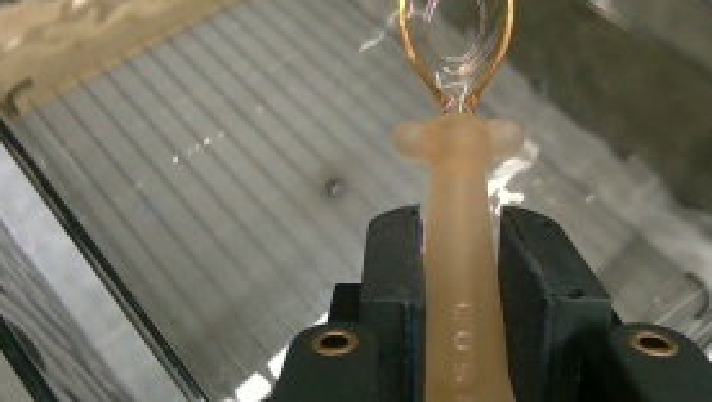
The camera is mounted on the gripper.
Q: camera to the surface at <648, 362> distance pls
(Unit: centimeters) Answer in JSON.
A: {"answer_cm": 6.3}
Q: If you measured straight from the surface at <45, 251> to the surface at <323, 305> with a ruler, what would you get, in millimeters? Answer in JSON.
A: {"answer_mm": 101}
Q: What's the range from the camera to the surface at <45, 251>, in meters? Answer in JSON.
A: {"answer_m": 0.209}
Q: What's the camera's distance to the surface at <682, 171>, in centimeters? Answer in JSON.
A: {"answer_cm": 19.2}
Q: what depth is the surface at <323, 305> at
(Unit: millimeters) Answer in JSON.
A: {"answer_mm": 198}
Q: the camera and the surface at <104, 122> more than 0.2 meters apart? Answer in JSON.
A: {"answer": true}
